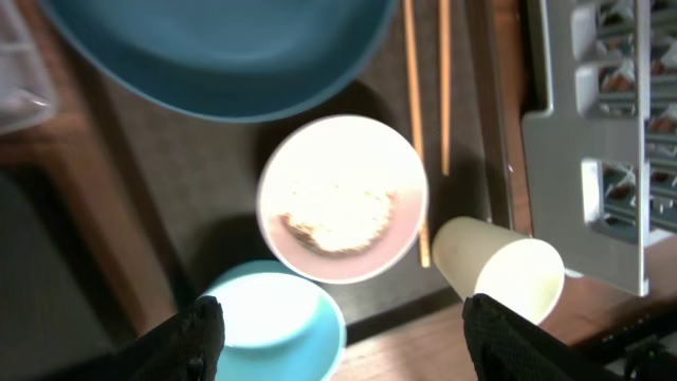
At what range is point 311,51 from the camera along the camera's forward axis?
0.800 feet

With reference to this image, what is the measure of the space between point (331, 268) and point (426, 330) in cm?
15.1

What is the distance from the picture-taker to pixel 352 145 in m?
0.262

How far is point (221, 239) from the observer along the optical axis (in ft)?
0.887

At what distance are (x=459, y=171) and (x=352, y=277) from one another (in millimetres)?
136

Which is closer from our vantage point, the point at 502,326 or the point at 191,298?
the point at 502,326

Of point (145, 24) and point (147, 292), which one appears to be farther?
point (147, 292)

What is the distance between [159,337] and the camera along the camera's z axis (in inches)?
2.77

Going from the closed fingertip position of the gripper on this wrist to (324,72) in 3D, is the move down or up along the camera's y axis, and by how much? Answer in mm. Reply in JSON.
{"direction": "up", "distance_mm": 113}

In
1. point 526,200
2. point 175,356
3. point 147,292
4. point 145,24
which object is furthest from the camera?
point 526,200

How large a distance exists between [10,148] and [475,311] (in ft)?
0.956

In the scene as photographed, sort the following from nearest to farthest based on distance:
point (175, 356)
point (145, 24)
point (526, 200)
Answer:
point (175, 356) < point (145, 24) < point (526, 200)

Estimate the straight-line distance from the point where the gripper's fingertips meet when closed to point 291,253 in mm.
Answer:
160

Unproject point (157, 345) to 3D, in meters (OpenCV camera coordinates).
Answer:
(-0.037, 0.031, 0.068)

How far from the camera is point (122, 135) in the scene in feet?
0.777

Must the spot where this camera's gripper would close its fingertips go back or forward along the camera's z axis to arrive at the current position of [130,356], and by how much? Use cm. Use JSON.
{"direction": "back", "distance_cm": 3.2}

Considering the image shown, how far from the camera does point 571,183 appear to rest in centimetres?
28.2

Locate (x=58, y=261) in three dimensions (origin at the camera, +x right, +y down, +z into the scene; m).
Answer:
(-0.179, 0.045, 0.216)

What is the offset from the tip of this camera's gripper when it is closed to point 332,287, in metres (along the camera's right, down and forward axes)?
(-0.007, 0.051, 0.208)

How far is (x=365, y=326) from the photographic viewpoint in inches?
12.61

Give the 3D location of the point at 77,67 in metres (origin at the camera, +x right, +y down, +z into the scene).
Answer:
(-0.172, -0.081, 0.222)

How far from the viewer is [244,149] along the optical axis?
25.9cm

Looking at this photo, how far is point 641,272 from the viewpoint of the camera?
0.827ft

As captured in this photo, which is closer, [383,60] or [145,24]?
[145,24]

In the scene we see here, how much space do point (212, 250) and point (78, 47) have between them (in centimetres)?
15.7

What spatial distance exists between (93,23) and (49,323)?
201mm

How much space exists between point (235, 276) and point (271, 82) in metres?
0.139
